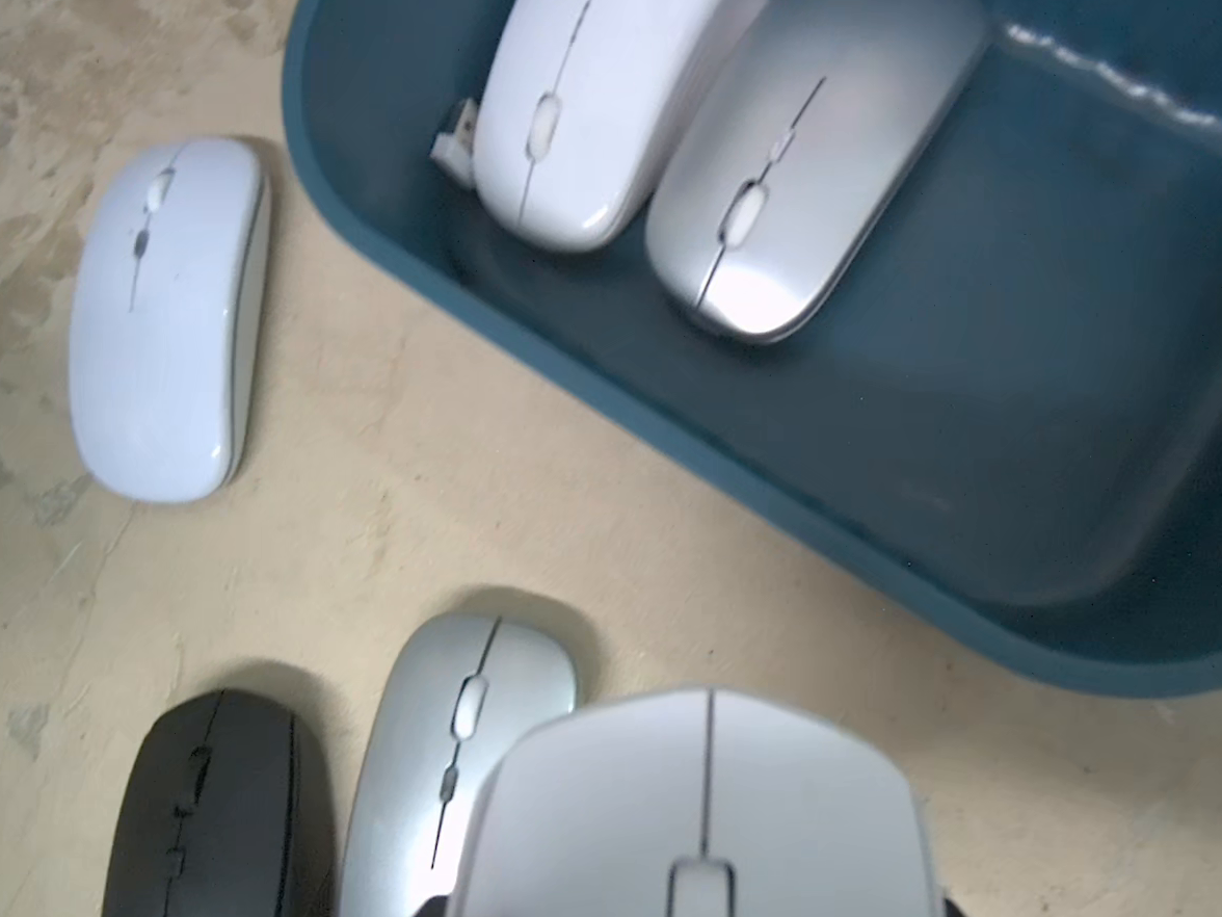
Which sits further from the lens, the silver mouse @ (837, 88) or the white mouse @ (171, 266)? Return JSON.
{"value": "white mouse"}
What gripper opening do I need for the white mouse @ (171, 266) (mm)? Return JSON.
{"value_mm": 56}
